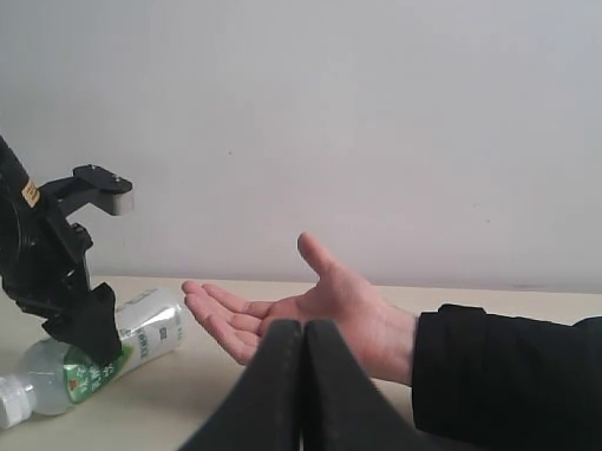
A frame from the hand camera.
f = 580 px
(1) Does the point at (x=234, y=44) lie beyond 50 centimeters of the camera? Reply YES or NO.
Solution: YES.
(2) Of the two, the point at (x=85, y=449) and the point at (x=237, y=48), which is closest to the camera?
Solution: The point at (x=85, y=449).
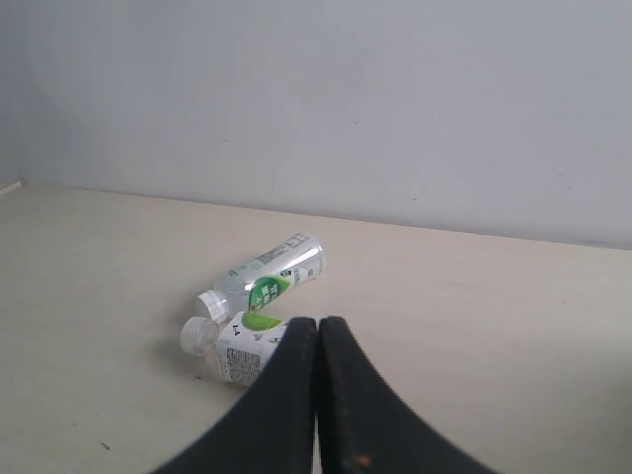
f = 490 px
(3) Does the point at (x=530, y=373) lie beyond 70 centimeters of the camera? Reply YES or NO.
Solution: NO.
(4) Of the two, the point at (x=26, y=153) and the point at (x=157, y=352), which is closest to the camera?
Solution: The point at (x=157, y=352).
